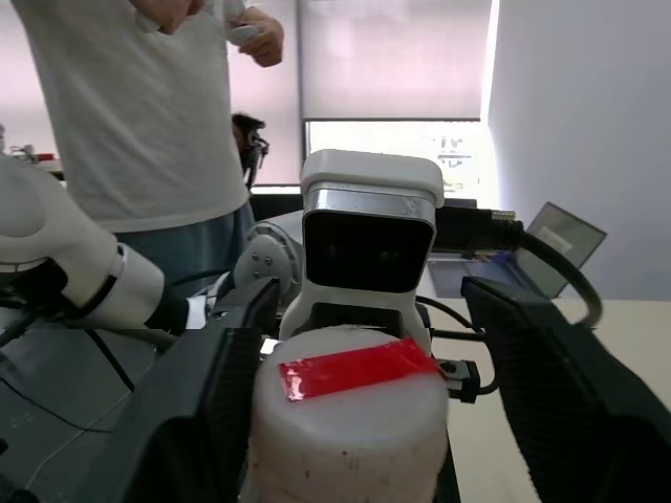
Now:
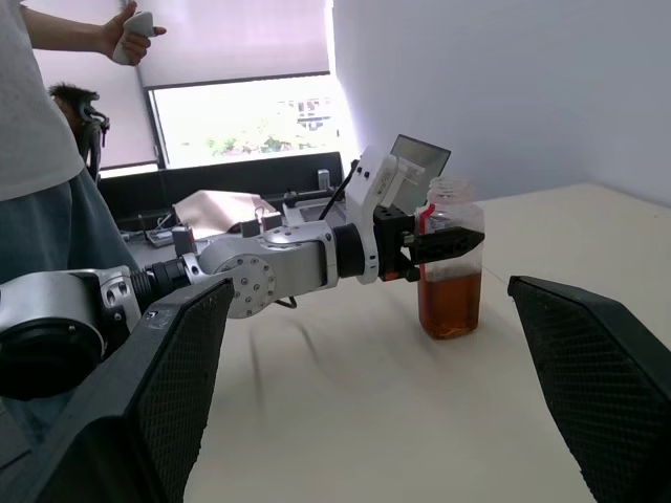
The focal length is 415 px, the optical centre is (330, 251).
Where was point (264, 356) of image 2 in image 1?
hidden
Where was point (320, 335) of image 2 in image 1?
hidden
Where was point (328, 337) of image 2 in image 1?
hidden
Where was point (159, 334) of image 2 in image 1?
on the gripper
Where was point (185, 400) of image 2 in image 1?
on the gripper
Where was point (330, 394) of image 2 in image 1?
hidden
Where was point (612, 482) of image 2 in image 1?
on the gripper
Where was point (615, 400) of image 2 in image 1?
on the gripper
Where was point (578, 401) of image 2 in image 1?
on the gripper
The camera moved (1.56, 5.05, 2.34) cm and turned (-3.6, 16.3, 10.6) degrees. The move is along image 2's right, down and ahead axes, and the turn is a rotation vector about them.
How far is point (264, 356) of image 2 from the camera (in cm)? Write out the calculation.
Same point in image 1: hidden, so can't triangulate
Depth by eye ≈ 40.6 cm
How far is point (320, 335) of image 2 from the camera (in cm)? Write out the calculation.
Same point in image 1: hidden, so can't triangulate
Depth by eye ≈ 43.0 cm
